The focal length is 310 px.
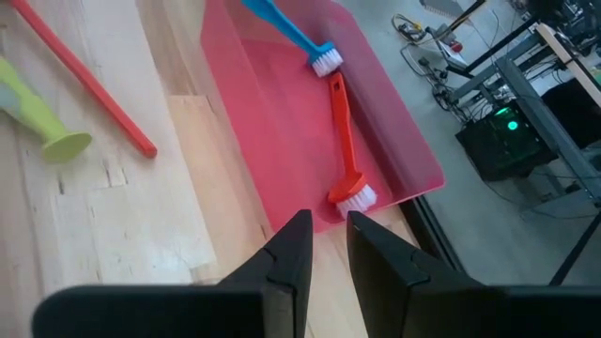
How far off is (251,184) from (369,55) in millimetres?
230

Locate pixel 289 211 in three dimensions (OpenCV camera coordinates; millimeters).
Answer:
(-9, 33, 241)

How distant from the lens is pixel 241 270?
2.54 inches

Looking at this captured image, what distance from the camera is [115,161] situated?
22.0cm

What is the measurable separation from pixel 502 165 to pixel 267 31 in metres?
2.514

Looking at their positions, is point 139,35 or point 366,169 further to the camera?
point 366,169

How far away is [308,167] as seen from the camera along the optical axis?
32.9cm

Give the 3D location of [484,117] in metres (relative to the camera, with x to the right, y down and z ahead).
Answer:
(1.459, -0.413, 2.421)

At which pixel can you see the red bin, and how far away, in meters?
(281, 161), 0.237 meters

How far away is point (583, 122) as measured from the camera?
222.1 centimetres

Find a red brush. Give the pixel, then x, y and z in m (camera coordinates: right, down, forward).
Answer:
(346,141), at (0.053, -0.033, 0.359)

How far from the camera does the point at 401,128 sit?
36.0 centimetres

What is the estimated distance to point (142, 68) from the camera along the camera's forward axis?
0.878 ft

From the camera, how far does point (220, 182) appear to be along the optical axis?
256 millimetres

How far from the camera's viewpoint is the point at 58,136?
0.193m

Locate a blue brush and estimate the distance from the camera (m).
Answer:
(292, 34), 0.344 m

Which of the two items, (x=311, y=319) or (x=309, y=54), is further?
(x=309, y=54)

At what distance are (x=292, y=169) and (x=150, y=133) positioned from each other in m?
0.118

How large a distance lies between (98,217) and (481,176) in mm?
2725

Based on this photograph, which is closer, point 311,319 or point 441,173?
point 311,319
